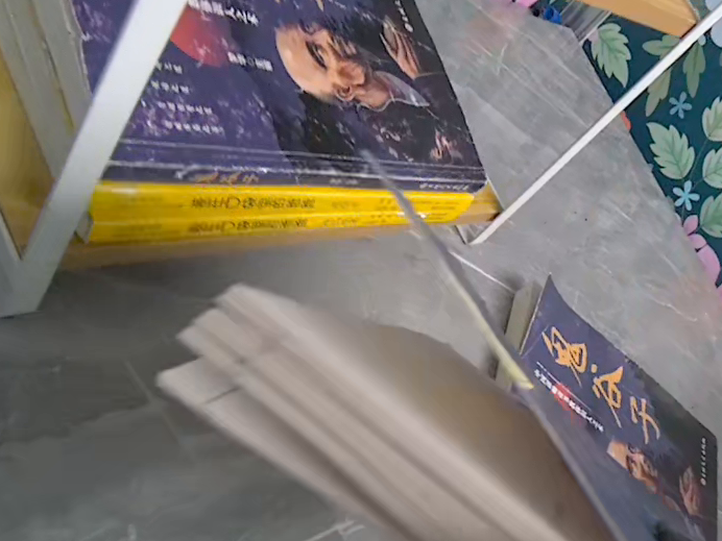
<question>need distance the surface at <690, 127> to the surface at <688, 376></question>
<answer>~13.7 in</answer>
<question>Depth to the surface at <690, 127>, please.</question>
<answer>~31.4 in</answer>
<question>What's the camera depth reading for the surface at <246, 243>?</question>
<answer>~13.9 in</answer>
